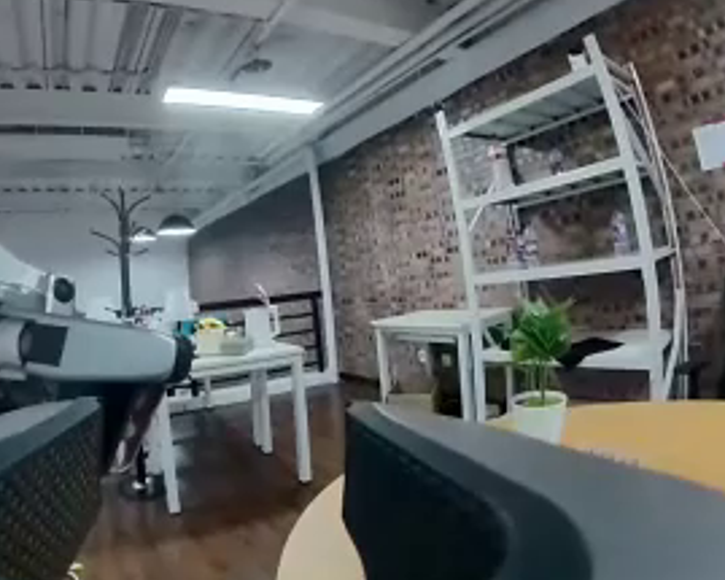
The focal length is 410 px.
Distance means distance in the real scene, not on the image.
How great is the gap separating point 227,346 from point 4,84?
3.030 meters

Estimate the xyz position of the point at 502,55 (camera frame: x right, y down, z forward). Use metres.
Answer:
(1.105, -1.608, 2.711)

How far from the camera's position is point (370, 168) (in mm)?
4000

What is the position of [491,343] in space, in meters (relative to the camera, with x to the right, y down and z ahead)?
(0.789, 0.334, 2.612)

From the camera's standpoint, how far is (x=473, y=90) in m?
3.013

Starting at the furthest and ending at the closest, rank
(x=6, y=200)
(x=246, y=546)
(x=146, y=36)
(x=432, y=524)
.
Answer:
(x=6, y=200), (x=146, y=36), (x=246, y=546), (x=432, y=524)

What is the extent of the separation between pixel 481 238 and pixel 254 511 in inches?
92.44

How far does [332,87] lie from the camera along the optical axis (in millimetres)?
3702

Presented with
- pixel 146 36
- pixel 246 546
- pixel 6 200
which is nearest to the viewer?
pixel 246 546

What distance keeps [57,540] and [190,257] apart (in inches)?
203.05

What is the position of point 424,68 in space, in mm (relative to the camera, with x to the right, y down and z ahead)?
(626, -1852, 3280)

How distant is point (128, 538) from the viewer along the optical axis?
5.416 feet

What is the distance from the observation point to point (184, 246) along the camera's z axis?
15.513 feet

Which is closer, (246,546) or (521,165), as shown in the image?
(246,546)

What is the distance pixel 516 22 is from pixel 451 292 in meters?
2.064

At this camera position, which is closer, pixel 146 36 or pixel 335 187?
pixel 146 36

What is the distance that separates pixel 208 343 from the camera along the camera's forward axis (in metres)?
2.233

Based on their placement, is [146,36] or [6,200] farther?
[6,200]

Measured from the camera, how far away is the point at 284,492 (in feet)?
7.275

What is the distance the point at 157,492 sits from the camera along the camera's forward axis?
2.100 m

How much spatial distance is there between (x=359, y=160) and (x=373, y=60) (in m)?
1.029

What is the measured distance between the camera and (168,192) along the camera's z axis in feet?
15.414

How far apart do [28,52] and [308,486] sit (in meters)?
3.615
